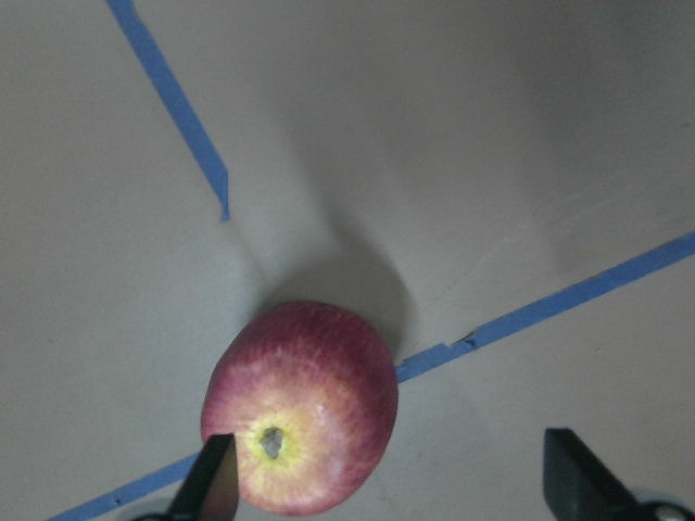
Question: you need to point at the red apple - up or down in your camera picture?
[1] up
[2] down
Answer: 1

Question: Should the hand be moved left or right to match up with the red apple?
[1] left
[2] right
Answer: 1

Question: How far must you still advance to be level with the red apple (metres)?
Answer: 0.013 m.

